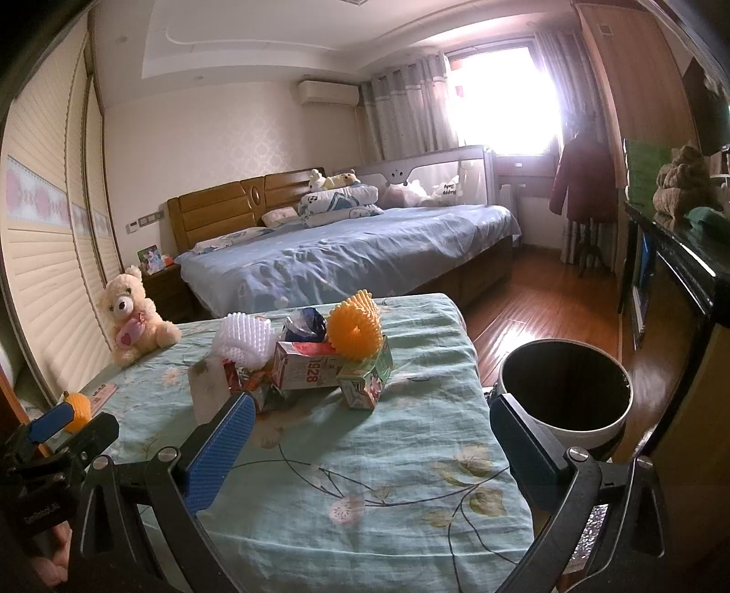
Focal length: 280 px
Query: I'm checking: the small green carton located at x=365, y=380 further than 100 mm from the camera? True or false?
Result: true
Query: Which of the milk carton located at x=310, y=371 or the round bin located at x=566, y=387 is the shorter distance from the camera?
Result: the milk carton
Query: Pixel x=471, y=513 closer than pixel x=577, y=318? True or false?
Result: true
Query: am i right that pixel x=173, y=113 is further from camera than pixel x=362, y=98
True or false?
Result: false
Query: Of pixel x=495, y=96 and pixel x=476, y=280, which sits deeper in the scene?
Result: pixel x=495, y=96
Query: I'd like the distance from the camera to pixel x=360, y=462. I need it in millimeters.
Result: 231 mm
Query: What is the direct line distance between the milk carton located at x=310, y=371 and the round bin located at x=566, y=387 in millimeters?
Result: 393 mm
